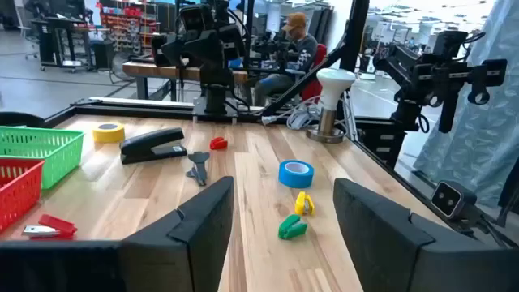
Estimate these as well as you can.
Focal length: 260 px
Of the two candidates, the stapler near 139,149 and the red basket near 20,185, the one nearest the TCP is the red basket.
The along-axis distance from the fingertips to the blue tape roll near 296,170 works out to thirty-four centimetres.
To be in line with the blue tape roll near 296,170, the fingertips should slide five centimetres right.
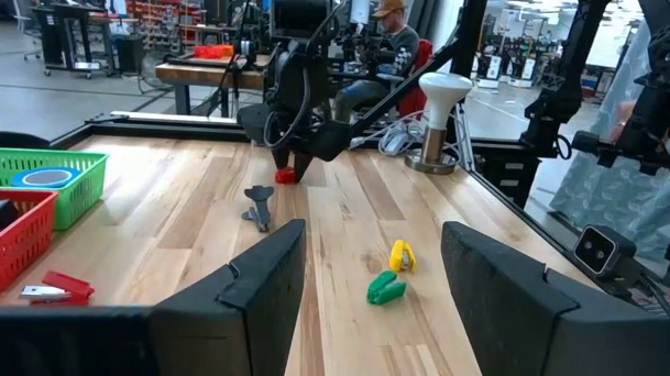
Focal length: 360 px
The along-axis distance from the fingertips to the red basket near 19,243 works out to eighteen centimetres.
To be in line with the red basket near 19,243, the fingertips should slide thirty centimetres left.
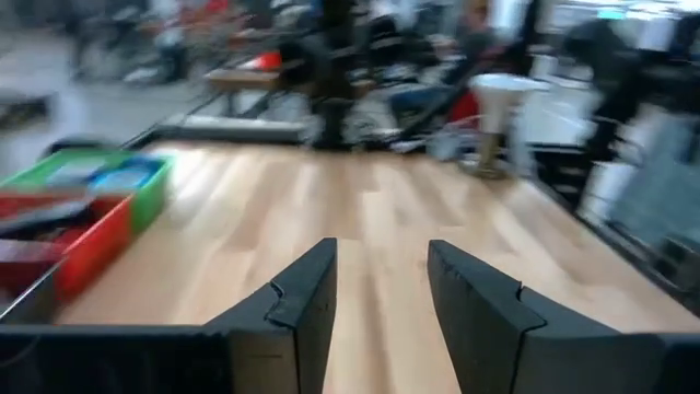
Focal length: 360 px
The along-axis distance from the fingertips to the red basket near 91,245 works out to nineteen centimetres.
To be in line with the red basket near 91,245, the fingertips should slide twenty-five centimetres left.
